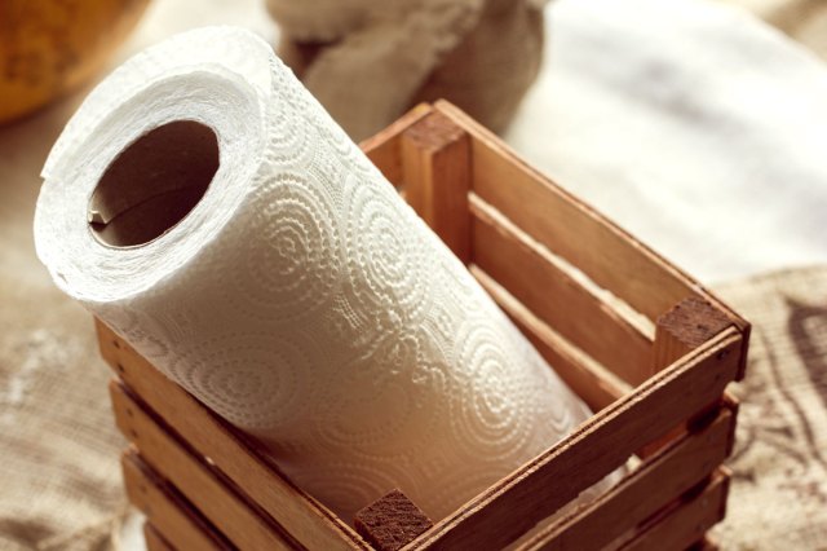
Q: how far is it the cardboard tube hole at pixel [154, 184] to the roll of paper towel at pixel [287, 280]
A: 72 millimeters
Q: how far away is the dark wooden corner block at pixel [685, 330] from the crate side panel at pixel [570, 224]
A: 78 millimeters
Q: hey which is further back, the crate side panel at pixel [570, 224] or the roll of paper towel
A: the crate side panel
Q: Find the distance between the cardboard tube hole and the camera.
A: 715 millimeters
Q: Depth reading at the dark wooden corner block at pixel [685, 330]?
A: 743 millimeters
Q: Depth of the spot at pixel [330, 36] from the viewer?
A: 1038 millimeters
